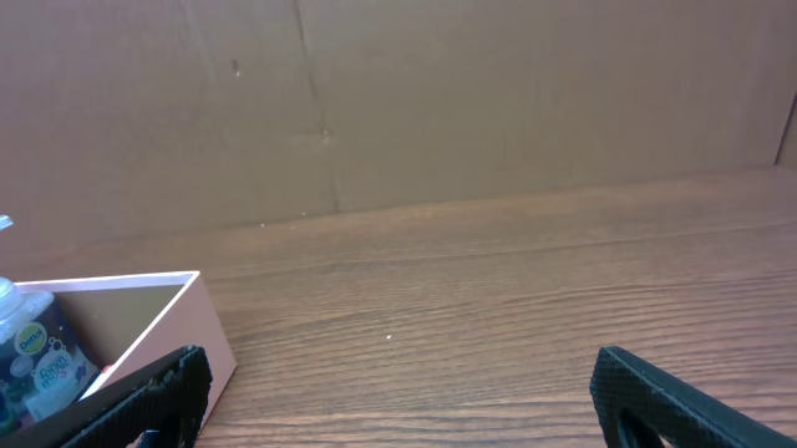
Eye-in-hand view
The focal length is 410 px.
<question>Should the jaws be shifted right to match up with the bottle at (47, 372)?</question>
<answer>Nope</answer>
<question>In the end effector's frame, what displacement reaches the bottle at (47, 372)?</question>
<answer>Left by 0.270 meters, down by 0.164 meters, forward by 0.160 meters</answer>
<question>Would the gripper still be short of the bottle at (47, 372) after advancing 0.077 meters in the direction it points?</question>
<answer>Yep</answer>
